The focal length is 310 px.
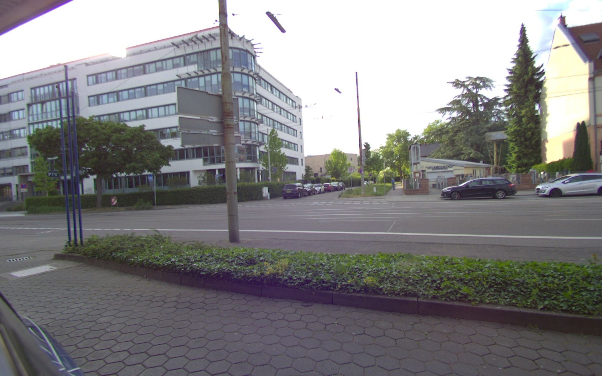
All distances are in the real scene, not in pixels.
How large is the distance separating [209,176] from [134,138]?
31.9 ft

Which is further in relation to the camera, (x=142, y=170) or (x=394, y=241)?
(x=142, y=170)

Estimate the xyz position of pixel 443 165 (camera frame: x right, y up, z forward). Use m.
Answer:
(19.56, 2.78, 41.66)

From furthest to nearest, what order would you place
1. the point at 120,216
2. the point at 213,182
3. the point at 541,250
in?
the point at 213,182, the point at 120,216, the point at 541,250

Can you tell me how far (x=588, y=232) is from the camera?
8.66 metres

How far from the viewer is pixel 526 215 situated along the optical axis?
12245 mm

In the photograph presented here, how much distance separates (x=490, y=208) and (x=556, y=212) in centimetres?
285

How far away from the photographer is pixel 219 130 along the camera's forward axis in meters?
9.39

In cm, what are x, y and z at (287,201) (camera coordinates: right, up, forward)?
(-81, -144, 3069)

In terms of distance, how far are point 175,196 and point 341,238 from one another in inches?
1099

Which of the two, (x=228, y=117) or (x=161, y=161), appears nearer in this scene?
(x=228, y=117)

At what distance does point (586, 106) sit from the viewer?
26942 millimetres

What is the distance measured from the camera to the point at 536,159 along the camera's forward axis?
126 feet

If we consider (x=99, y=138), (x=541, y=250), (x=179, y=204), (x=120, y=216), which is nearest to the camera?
(x=541, y=250)

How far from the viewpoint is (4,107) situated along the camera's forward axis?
5439cm

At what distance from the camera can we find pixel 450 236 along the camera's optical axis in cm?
913

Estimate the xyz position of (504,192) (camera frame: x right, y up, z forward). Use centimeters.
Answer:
(1469, -38, 2205)

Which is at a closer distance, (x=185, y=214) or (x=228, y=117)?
(x=228, y=117)

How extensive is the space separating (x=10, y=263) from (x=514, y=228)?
14.3 metres

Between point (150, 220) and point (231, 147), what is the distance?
1321cm

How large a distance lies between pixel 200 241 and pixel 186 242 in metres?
0.45

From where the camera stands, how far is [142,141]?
3130 centimetres

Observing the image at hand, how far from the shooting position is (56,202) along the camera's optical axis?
39.5 metres
